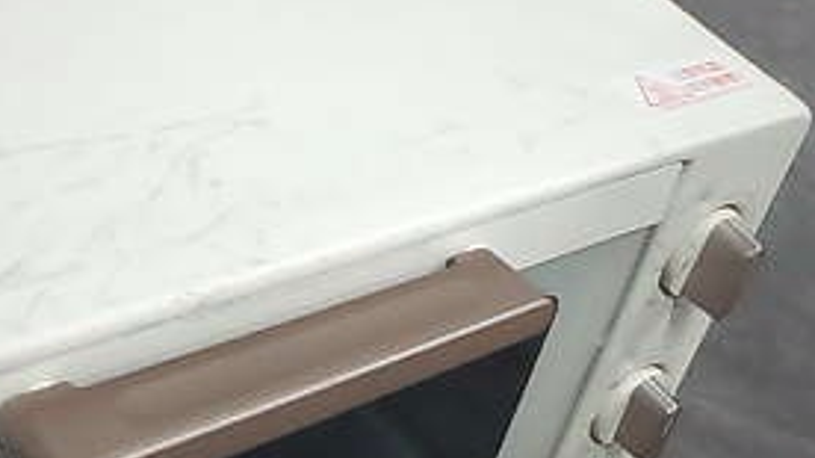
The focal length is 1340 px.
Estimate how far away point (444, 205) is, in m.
0.338
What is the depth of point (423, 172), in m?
0.344
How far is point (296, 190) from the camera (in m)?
0.323
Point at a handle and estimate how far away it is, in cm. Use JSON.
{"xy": [104, 441], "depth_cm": 26.6}
